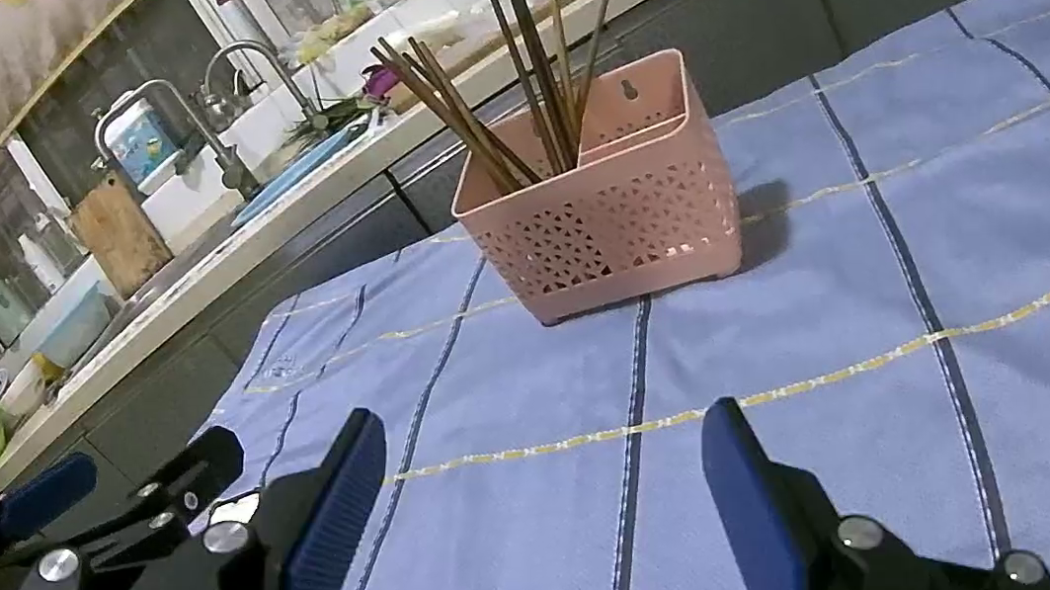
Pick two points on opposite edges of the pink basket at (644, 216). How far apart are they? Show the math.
Physical size ≈ 16.2 cm
Edges: (481, 249), (720, 152)
Size in pixels = √((720 - 481)² + (249 - 152)²) = 258 px
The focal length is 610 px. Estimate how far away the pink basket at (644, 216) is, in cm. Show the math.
Distance from the camera = focal length · physical size / size in pixels = 610 · 16.2 / 258 = 38.3 cm
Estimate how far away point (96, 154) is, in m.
1.202
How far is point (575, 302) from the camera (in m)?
0.407
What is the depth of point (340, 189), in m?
0.809
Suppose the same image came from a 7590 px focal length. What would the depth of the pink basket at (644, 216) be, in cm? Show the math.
Distance from the camera = focal length · physical size / size in pixels = 7590 · 16.2 / 258 = 476.6 cm
